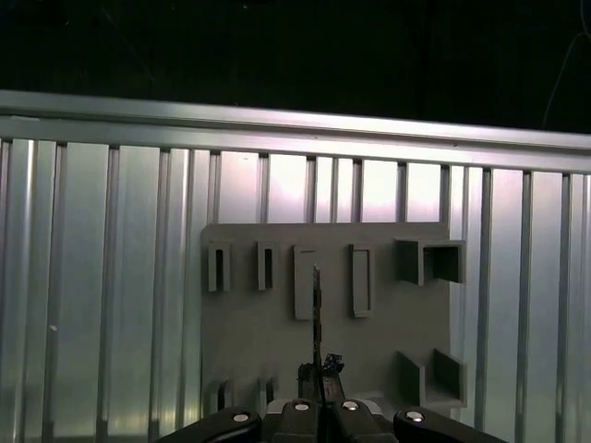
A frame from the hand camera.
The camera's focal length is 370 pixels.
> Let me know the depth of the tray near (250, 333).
29.0cm, roughly.
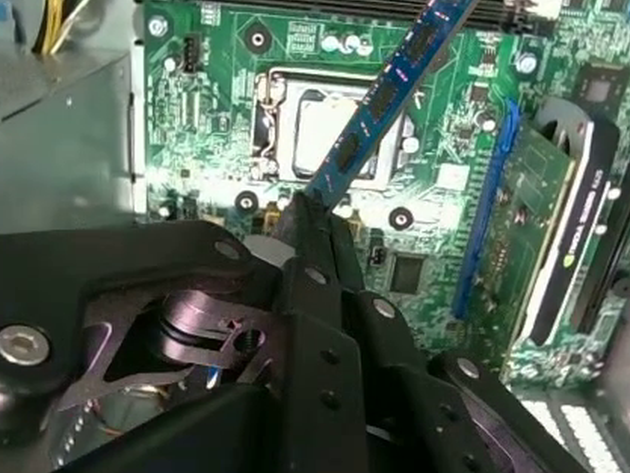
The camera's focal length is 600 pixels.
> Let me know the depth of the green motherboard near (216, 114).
27.3cm, roughly.
